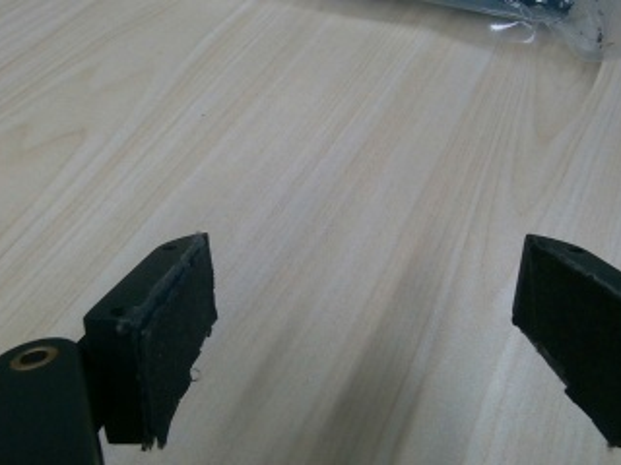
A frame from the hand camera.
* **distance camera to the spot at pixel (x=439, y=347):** 0.136 m
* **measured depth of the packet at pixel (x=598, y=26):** 0.221 m
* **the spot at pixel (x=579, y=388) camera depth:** 0.077 m
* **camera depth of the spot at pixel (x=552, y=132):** 0.183 m
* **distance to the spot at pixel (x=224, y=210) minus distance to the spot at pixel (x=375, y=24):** -0.055 m
